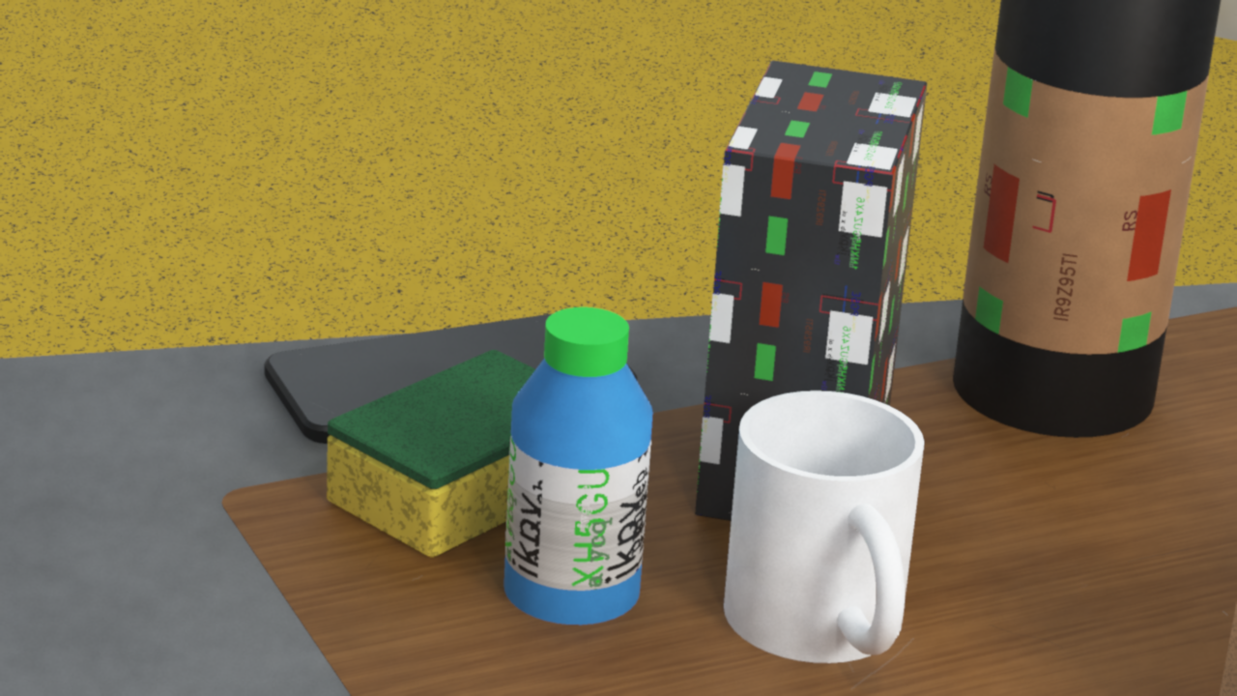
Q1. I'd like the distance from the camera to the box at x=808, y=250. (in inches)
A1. 41.4 inches.

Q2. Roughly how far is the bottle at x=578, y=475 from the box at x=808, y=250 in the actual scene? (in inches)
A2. 5.0 inches.

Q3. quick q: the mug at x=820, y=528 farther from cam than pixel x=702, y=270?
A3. No.

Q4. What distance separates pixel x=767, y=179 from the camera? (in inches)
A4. 41.0 inches.

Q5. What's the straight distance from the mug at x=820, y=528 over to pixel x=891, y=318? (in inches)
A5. 5.8 inches.

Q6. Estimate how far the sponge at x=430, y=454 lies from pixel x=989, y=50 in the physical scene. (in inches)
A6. 129.6 inches.

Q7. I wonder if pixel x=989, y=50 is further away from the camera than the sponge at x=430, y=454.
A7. Yes.

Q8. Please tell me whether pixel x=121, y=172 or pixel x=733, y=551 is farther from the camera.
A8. Pixel x=121, y=172.

